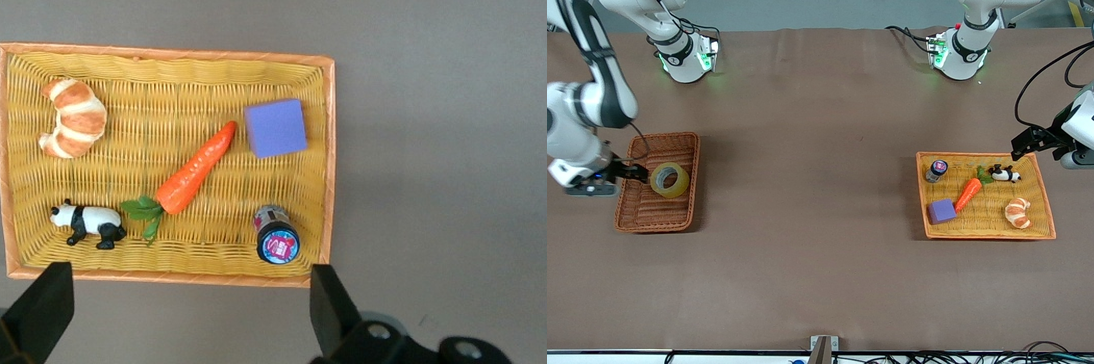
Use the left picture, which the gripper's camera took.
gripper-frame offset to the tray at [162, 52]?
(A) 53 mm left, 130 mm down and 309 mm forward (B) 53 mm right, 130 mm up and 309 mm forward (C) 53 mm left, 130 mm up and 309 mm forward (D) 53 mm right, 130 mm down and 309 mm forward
(C) 53 mm left, 130 mm up and 309 mm forward
